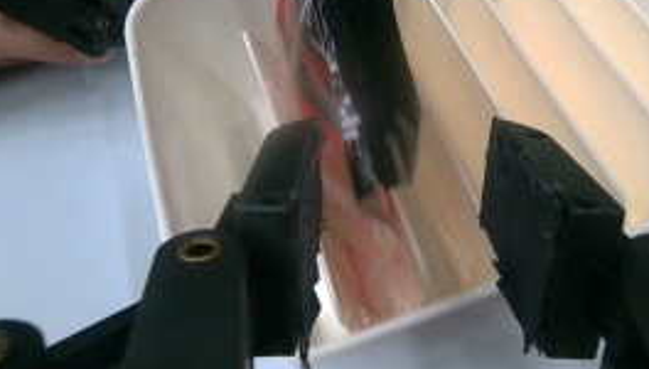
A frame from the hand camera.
Input: Let me know the depth of the spot at pixel (645, 151). Round it.
Output: It's 0.20 metres away.
Input: Depth reading at the spot at pixel (141, 249)? Round it.
Output: It's about 0.25 metres away.
Input: Estimate the distance that separates the spot at pixel (180, 121) and the spot at pixel (11, 254). Round it.
Output: Estimated: 0.11 metres.
Input: Would you say the spot at pixel (578, 23) is behind the spot at pixel (11, 254), depth-wise, from the camera's view?
Output: No.
